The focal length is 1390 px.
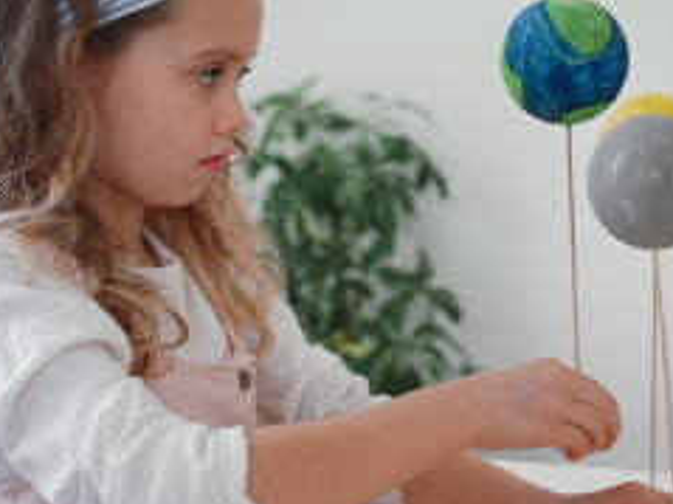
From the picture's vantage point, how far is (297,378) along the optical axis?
1.32 meters

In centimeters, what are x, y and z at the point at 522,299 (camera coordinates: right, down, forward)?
(36, 9, 271)

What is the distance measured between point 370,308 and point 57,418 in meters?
1.87

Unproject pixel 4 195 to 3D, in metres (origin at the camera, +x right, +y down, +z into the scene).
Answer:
(-0.26, -0.04, 1.13)

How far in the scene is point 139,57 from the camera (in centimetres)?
112

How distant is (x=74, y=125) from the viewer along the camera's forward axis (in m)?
1.12

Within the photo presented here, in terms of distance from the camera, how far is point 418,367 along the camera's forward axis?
8.35ft

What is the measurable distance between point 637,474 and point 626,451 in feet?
4.50

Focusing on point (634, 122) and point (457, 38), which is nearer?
point (634, 122)

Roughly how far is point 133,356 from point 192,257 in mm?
196

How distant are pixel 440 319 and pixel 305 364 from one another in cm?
145

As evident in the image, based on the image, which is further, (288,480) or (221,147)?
(221,147)

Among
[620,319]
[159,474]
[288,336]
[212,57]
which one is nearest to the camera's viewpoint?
[159,474]

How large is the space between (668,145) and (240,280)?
567 mm

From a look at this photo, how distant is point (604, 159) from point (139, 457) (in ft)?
1.15

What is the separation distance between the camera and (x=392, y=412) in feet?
3.03

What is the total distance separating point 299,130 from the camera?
2.61 m

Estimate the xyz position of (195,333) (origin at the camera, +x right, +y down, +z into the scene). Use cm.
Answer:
(-12, 7, 124)

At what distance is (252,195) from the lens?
2.75 m

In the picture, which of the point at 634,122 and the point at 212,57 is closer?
the point at 634,122

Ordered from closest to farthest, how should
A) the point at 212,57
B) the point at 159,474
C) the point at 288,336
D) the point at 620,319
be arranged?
the point at 159,474 → the point at 212,57 → the point at 288,336 → the point at 620,319

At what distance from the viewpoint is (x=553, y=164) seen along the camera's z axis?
266 cm

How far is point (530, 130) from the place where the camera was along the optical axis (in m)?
2.68
